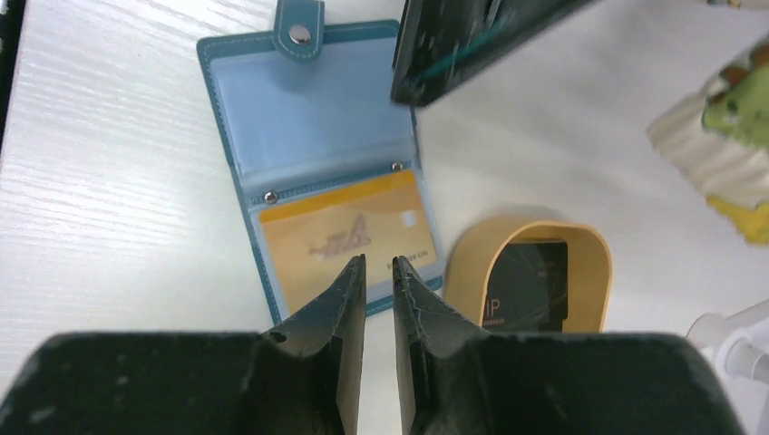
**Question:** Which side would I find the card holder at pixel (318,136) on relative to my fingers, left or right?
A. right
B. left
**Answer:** B

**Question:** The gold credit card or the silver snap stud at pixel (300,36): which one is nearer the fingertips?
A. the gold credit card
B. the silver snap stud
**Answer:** A

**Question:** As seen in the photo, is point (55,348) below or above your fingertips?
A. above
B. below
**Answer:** B

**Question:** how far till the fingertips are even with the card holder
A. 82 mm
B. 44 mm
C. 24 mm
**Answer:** A

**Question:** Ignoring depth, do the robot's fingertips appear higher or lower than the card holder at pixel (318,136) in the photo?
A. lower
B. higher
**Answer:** A

